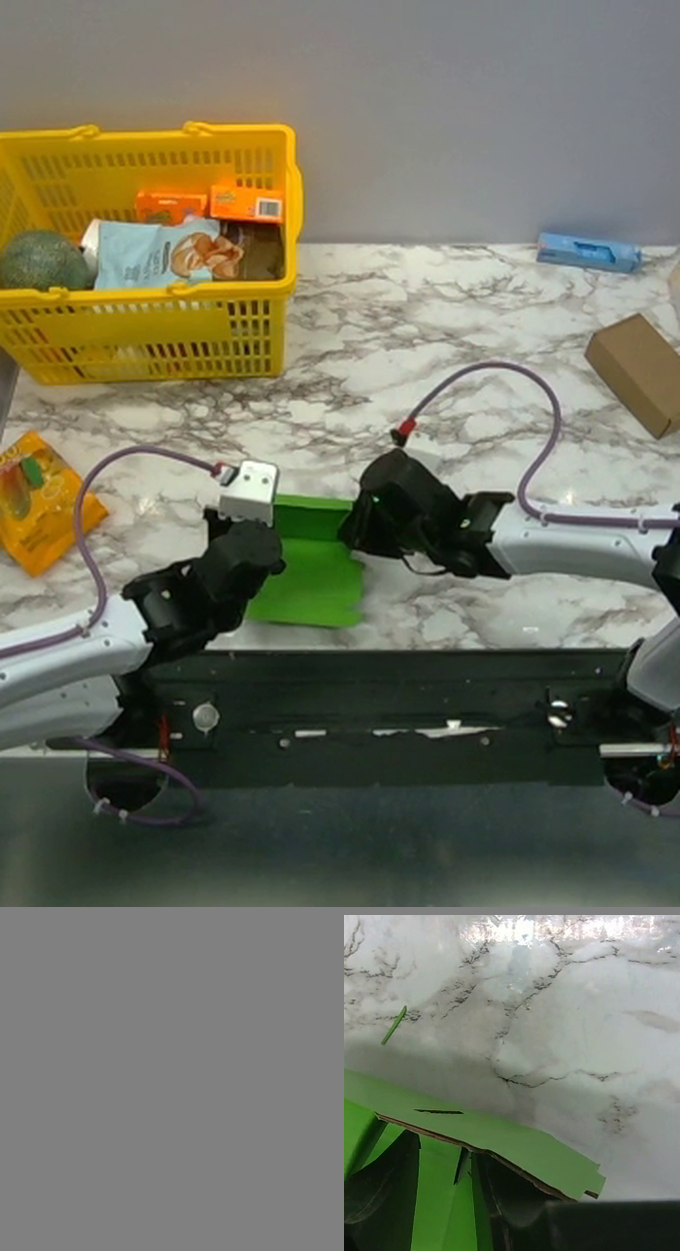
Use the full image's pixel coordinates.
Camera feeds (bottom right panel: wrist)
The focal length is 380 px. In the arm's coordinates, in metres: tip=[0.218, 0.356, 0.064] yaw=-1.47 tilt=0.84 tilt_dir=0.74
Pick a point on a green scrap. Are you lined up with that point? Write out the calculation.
Green scrap: at (394, 1026)
Going straight down, the gripper lands at: (500, 1110)
Gap right in the picture ≈ -0.063 m
Gap up in the picture ≈ 0.039 m
Picture right, in the arm's axes = (cos(yaw), sin(yaw)) = (cos(-1.47), sin(-1.47)) = (0.101, -0.995)
Picture up, in the arm's axes = (-sin(yaw), cos(yaw)) = (0.995, 0.101)
Move = gap right · picture right + gap up · picture up = -0.063 · (0.101, -0.995) + 0.039 · (0.995, 0.101) = (0.032, 0.067) m
Target = tip + move = (0.218, 0.356) + (0.032, 0.067) = (0.250, 0.423) m
Length of the move = √(0.032² + 0.067²) = 0.074 m
Lined up (within 0.02 m)? 0.074 ≥ 0.02, so no
